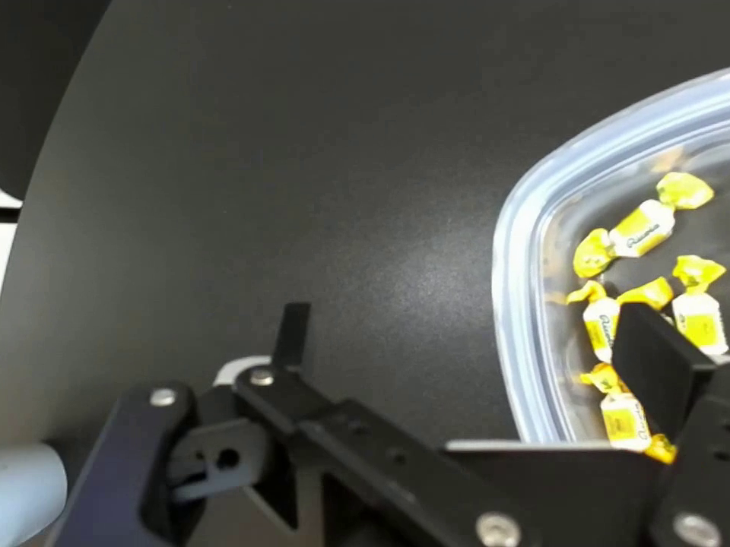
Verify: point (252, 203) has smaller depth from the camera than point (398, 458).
nope
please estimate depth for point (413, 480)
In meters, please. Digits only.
0.079
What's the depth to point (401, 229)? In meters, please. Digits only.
0.296
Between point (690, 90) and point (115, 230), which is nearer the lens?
point (690, 90)
